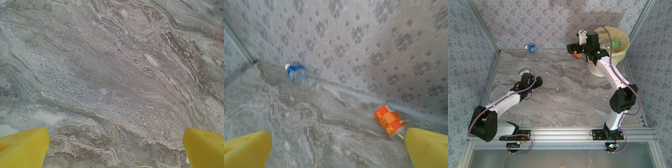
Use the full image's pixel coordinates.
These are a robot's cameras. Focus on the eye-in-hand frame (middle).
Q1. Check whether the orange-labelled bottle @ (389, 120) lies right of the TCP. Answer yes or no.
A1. Yes

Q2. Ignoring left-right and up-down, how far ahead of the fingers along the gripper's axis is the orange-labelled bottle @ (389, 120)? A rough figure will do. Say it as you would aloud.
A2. Twenty-three centimetres

